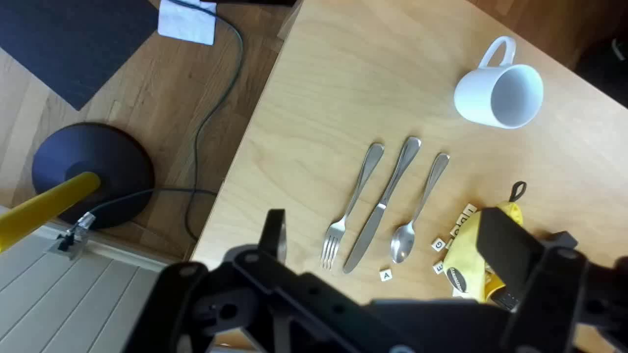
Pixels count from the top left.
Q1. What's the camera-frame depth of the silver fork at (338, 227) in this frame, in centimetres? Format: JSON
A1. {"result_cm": 57.4}

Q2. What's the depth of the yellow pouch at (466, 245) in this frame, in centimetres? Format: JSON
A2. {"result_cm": 60.3}

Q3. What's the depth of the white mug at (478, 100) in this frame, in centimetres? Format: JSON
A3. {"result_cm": 49.8}

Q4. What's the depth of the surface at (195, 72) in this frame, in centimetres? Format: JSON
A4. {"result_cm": 127.3}

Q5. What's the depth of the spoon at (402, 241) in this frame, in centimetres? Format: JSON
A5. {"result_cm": 59.1}

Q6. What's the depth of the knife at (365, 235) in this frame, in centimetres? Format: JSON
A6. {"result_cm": 58.6}

